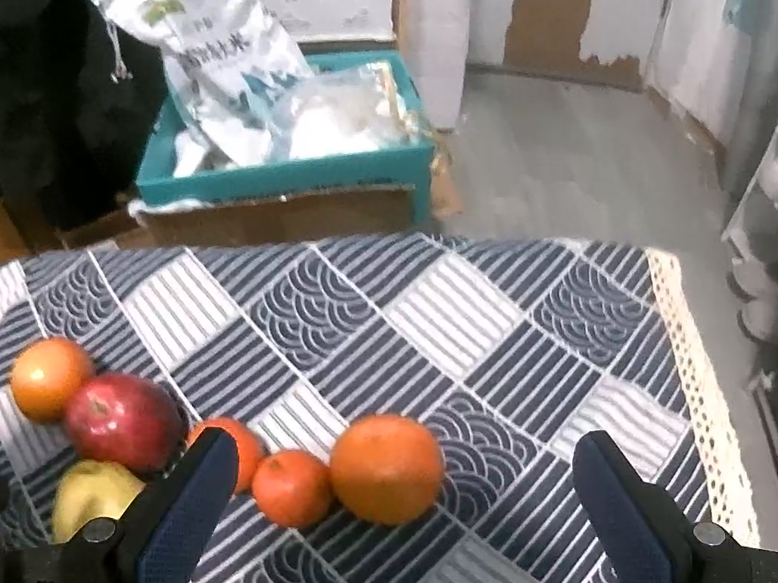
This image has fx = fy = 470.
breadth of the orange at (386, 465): 2.4 inches
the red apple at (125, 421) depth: 9.0 inches
